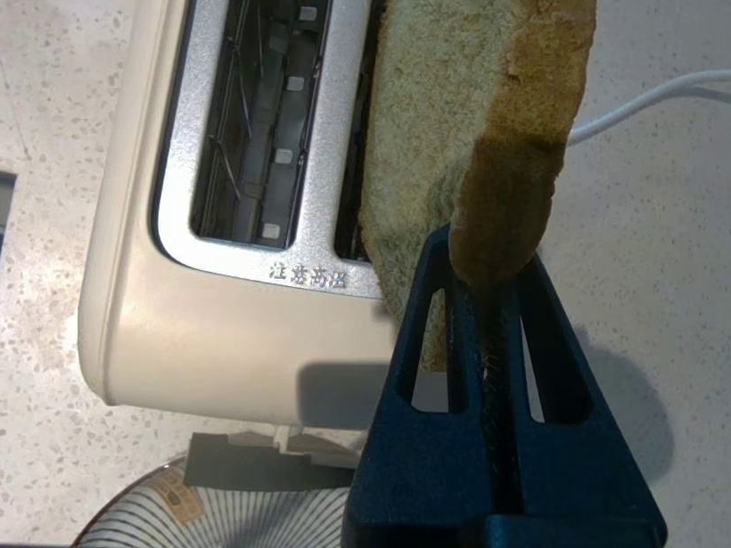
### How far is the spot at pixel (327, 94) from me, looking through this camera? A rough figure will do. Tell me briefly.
About 7 inches.

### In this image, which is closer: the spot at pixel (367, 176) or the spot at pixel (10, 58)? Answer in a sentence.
That would be the spot at pixel (367, 176).

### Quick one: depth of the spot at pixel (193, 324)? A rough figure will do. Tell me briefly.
Somewhere near 7 inches.

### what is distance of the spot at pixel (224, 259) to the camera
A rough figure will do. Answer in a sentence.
The camera is 7 inches from the spot at pixel (224, 259).

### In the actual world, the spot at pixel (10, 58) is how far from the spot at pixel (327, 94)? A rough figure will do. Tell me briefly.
9 inches or so.

